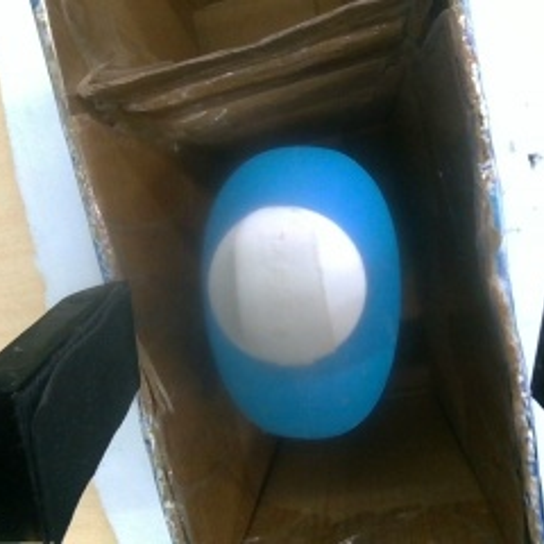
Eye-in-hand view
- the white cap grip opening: 3.2cm
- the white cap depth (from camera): 9.3cm
